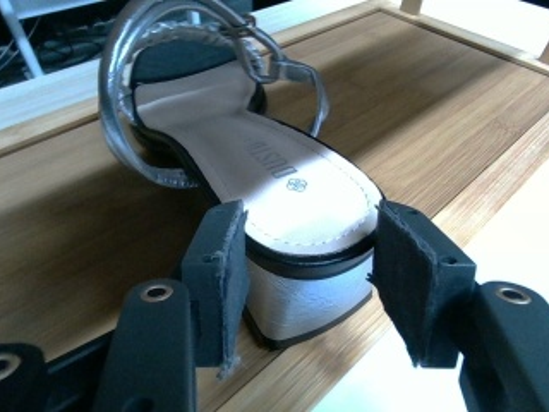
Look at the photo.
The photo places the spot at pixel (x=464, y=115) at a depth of 25cm.
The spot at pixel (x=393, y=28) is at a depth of 34cm.
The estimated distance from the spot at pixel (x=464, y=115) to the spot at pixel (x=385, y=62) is 8cm.
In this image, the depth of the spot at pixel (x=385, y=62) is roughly 30cm.
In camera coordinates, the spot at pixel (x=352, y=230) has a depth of 10cm.
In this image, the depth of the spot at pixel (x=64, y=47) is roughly 172cm.
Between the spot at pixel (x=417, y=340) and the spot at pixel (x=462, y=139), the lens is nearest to the spot at pixel (x=417, y=340).
